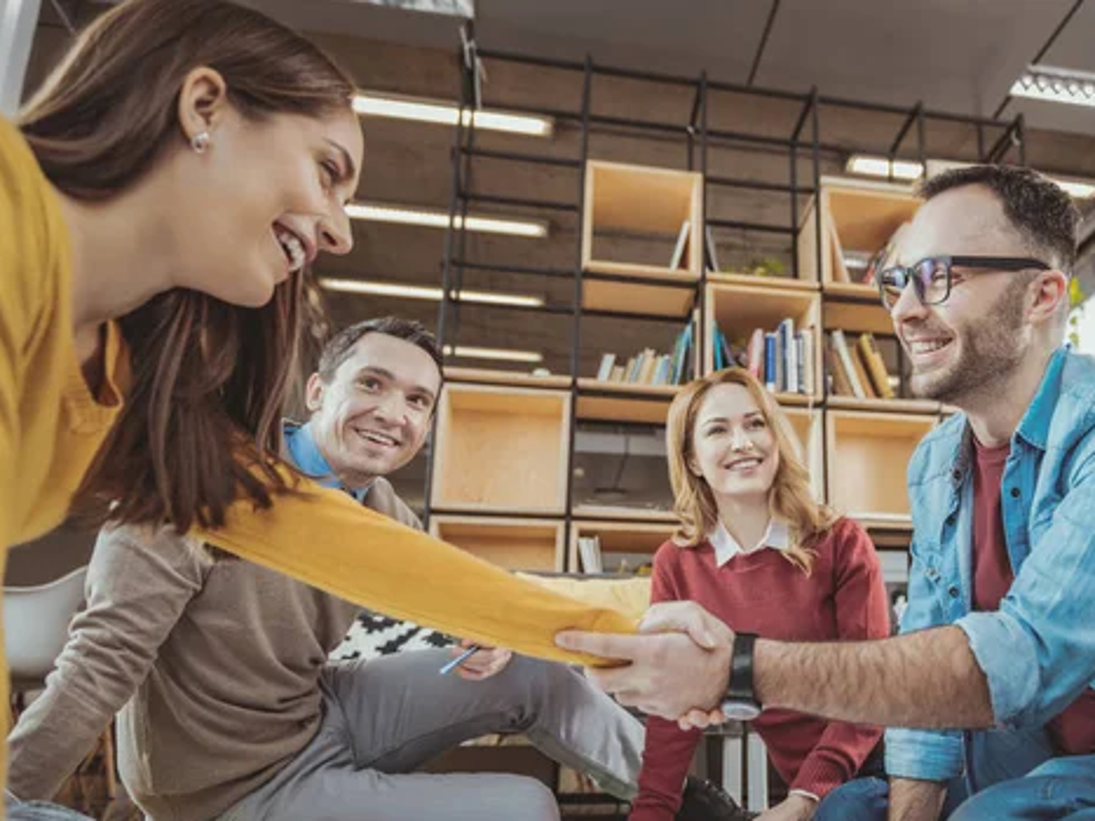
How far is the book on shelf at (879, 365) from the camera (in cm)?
380.1
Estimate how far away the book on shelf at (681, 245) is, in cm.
388.5
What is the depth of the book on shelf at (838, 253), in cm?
388.3
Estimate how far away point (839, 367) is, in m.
3.760
